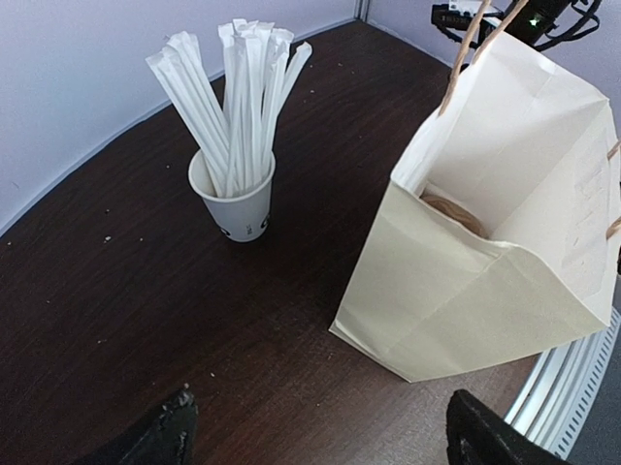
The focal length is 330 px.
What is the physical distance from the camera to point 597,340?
1.164 ft

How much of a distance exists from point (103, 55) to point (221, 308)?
1.414ft

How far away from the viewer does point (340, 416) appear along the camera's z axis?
31.1cm

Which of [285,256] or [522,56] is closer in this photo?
[522,56]

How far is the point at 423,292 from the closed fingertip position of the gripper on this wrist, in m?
0.093

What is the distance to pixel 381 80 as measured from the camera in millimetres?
572

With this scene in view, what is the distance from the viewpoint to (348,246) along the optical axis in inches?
15.87

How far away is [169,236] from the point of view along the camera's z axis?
0.393 m

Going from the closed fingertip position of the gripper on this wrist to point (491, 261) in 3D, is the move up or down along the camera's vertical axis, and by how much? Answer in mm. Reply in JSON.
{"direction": "up", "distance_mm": 46}

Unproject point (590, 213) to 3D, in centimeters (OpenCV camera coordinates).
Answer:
(17.0, -1.8, 15.5)

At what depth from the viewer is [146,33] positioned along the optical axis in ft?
1.326

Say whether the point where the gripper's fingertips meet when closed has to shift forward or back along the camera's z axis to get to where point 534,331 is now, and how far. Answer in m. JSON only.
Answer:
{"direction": "forward", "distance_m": 0.035}

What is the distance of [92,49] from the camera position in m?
0.354

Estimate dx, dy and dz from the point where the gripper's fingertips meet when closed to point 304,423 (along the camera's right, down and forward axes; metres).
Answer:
(-0.017, 0.137, 0.212)

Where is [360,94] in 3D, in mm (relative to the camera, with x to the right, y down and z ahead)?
(75, -266, 544)

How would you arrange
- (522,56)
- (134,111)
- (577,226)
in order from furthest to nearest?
(134,111) → (522,56) → (577,226)

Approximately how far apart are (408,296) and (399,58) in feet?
2.068

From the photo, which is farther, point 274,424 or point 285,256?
point 285,256

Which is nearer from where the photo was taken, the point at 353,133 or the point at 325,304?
the point at 325,304

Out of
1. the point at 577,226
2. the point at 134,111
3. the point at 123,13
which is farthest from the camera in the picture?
the point at 134,111

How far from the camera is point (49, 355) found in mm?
304

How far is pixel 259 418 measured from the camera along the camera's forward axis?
30.5cm

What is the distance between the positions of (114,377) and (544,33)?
2.166 ft

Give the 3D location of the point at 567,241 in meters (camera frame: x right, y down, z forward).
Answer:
(0.162, 0.000, 0.171)

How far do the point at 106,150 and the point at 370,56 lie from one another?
21.61 inches

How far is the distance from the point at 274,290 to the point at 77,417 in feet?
0.974

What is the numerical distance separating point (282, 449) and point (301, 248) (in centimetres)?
23.4
